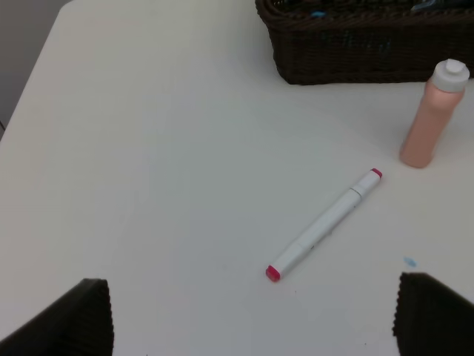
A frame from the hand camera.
How much higher or lower than the tool line is the dark basket at <366, 41>, as seen by the wrist camera? Report lengths in centimeters. Tell me briefly.
=> Moving 2.4 cm up aligns it.
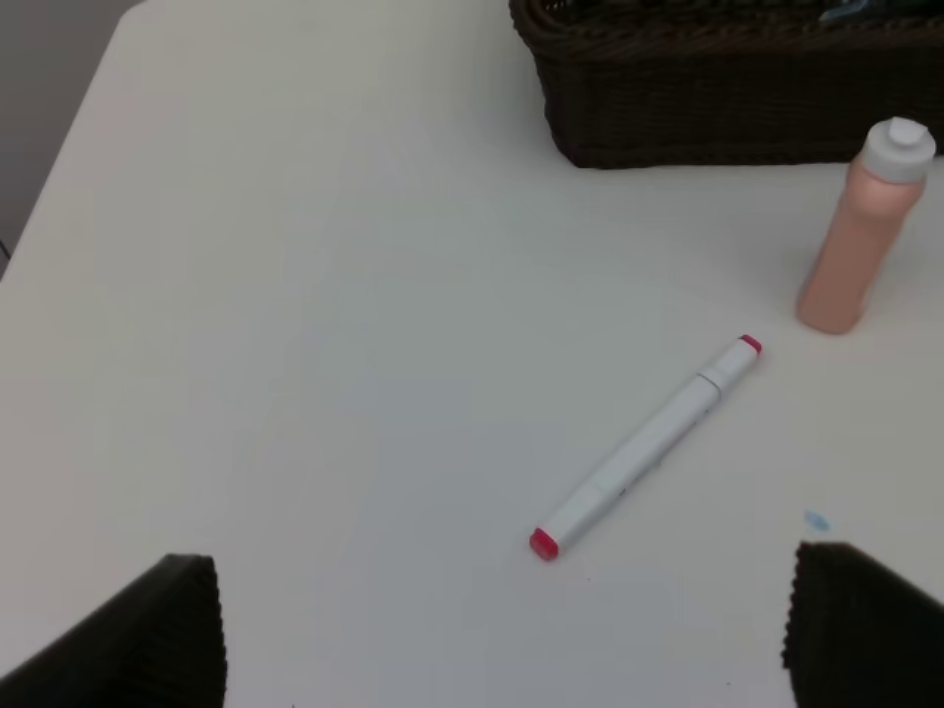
How much higher or lower than the tool line is the pink bottle at <887, 176>, as seen by the wrist camera? Report lengths in centimeters. Tell me briefly.
=> Moving 0.3 cm up aligns it.
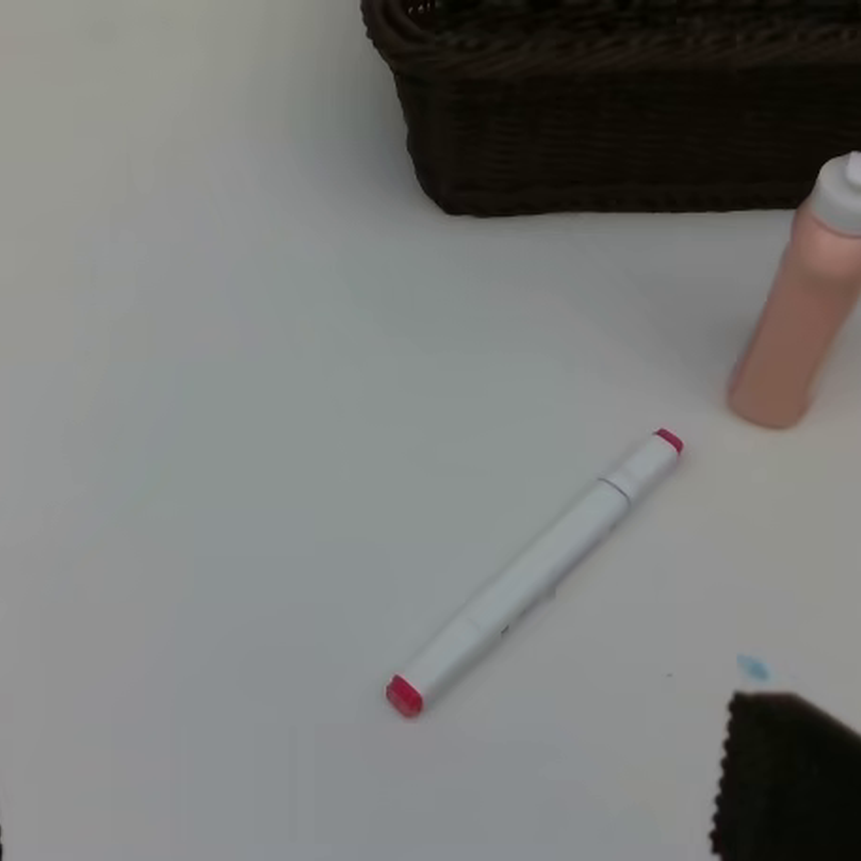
How much higher or lower than the tool line is the dark brown woven basket at <543, 104>, as seen by the wrist camera? Report lengths in centimeters. Tell me briefly.
=> Moving 2.8 cm up aligns it.
